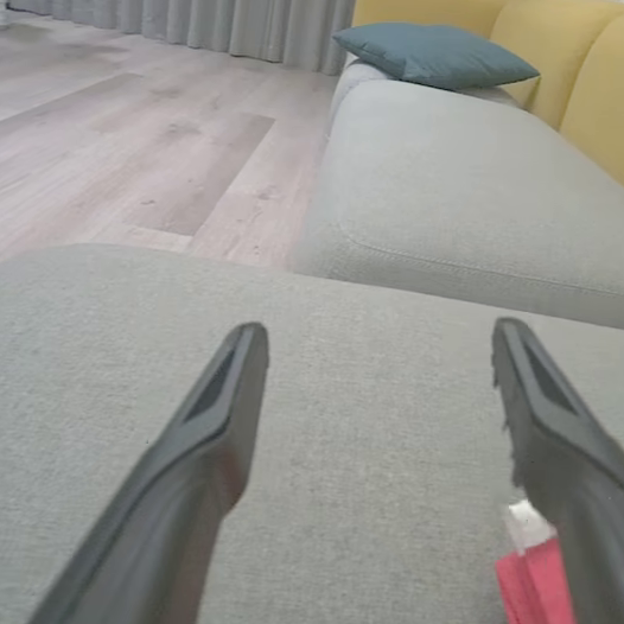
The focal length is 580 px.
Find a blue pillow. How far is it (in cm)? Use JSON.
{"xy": [437, 53], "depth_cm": 164.1}
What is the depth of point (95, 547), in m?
0.062
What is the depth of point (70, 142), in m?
1.645
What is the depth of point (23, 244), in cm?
111.8
